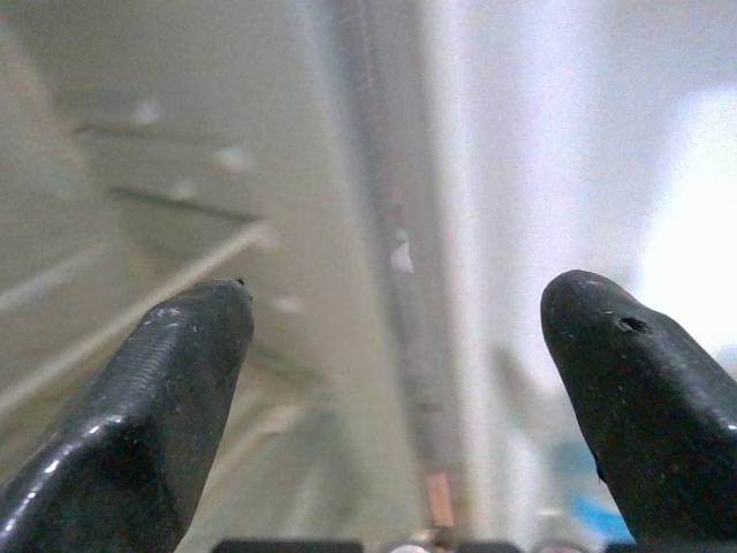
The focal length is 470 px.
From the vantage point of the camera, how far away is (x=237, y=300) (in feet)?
0.31

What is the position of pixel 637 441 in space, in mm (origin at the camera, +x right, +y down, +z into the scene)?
(40, 25, 69)

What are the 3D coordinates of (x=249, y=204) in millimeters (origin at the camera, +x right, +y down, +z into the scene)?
(-88, -50, 324)

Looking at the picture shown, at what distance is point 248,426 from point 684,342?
354 mm

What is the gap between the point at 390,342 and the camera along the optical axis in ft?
1.09

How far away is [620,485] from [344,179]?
0.21 metres

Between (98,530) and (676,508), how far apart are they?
74 millimetres

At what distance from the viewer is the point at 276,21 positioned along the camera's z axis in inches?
8.61

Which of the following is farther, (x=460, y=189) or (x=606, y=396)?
(x=460, y=189)

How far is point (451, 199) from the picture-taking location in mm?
226

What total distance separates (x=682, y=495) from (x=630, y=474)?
1.0cm

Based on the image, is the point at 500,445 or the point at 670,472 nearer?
the point at 670,472

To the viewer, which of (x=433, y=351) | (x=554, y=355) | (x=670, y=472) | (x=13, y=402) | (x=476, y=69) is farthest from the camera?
(x=433, y=351)

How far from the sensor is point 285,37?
0.22 meters

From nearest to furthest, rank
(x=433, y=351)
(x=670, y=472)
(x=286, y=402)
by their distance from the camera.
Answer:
(x=670, y=472)
(x=433, y=351)
(x=286, y=402)

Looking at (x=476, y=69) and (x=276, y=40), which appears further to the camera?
(x=276, y=40)

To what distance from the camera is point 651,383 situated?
0.07 meters

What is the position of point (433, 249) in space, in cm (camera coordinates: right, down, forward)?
(3.3, -1.4, 25.5)

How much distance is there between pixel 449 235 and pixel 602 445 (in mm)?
171

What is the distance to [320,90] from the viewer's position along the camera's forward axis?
0.23 m

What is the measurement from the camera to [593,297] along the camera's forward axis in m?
0.08

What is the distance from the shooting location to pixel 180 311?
76mm

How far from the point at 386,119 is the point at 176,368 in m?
0.18
